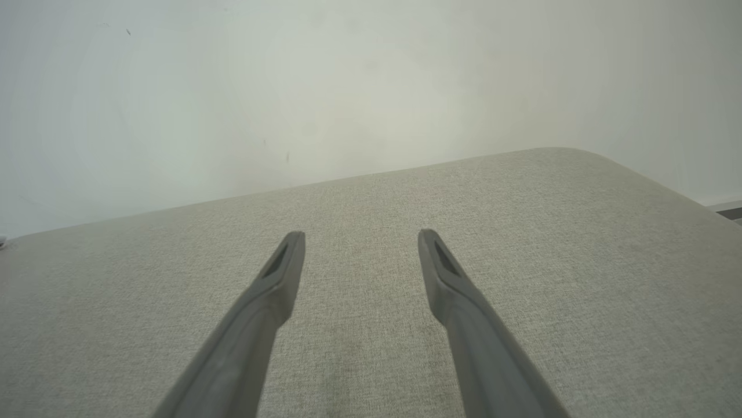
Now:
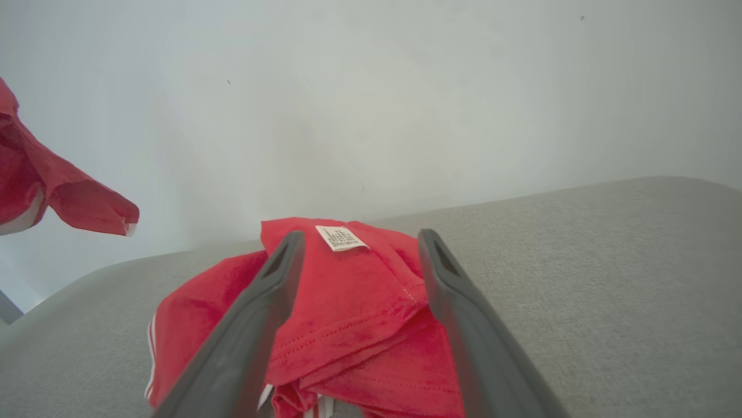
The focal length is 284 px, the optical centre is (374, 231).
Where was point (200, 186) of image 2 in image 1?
[98, 151]
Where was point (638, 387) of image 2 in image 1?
hidden
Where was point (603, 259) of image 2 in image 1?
[481, 213]
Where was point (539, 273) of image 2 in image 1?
[426, 226]
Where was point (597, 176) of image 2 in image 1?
[503, 148]
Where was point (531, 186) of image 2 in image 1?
[446, 156]
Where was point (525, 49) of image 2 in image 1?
[439, 19]
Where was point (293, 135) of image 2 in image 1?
[204, 95]
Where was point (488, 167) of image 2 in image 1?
[407, 137]
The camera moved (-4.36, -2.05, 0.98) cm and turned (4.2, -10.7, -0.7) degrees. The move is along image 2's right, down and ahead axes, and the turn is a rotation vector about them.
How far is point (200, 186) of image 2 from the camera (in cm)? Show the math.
Same point in image 1: (98, 151)
Lens distortion: too large to triangulate
Depth ~ 61.1 cm
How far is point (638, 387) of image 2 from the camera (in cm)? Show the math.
Same point in image 1: hidden, so can't triangulate
Depth ~ 15.0 cm
